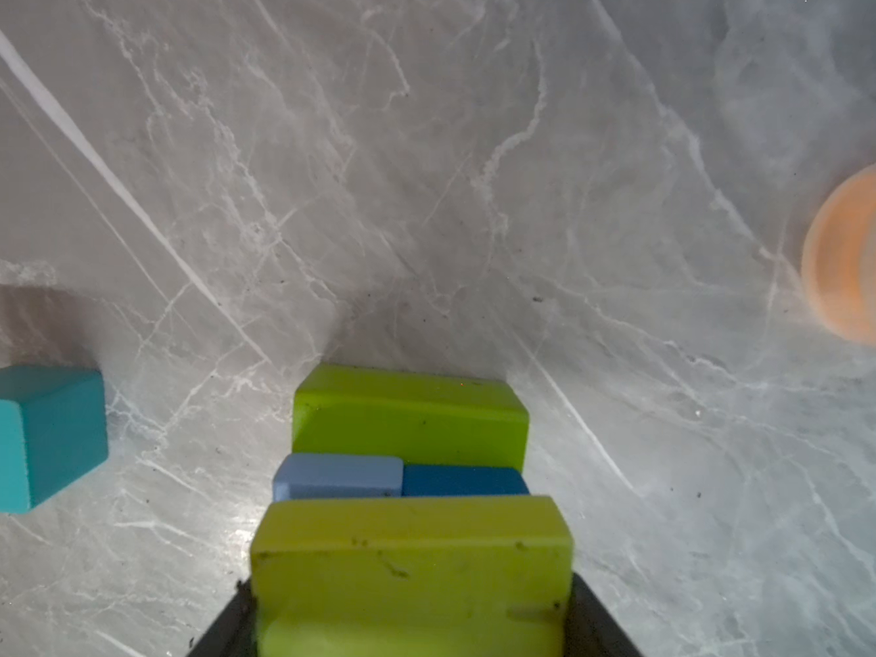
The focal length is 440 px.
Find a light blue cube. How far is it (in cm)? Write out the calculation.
Location: (338, 475)
Endpoints: (274, 478), (403, 472)
Size in the image = √((403 - 274)² + (478 - 472)²) = 129 px
True size ≈ 3.0 cm
Depth = focal length × true size / size in the image = 440 × 3.0 / 129 = 10.2 cm
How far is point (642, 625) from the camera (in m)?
0.157
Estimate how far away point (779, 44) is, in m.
0.124
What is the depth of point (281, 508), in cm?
9.1
